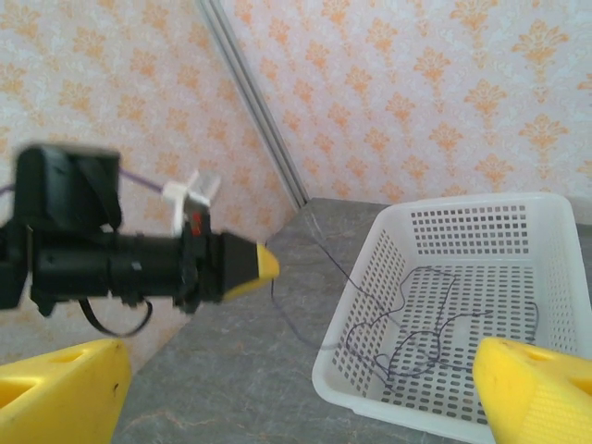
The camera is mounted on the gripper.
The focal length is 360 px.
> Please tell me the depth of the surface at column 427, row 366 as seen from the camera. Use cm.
About 46.8 cm.
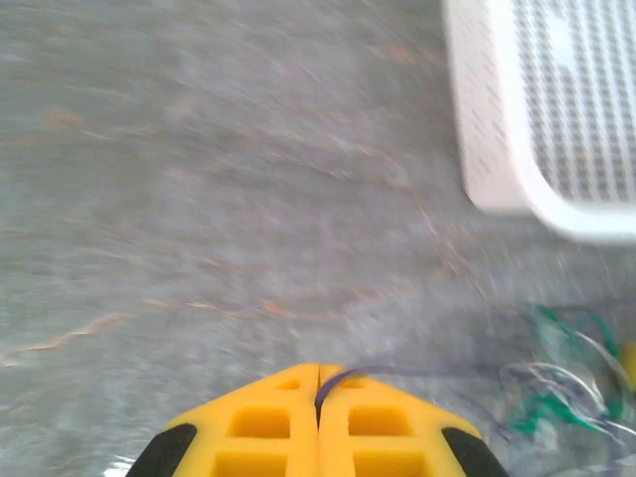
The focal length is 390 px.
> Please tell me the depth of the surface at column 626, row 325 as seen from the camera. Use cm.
About 27.9 cm.
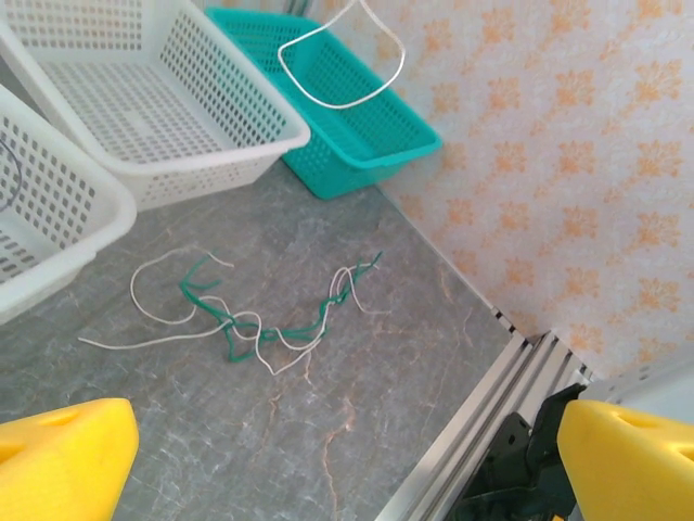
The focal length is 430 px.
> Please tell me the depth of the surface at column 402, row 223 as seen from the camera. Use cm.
About 69.9 cm.
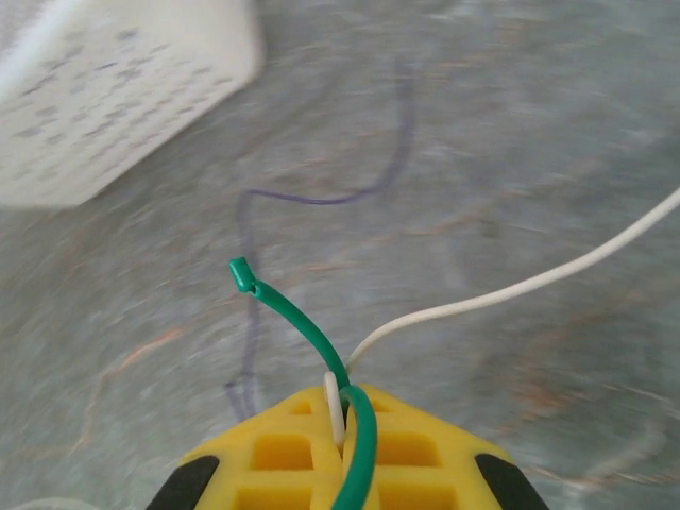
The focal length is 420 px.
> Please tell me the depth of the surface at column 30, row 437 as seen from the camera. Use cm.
About 29.3 cm.
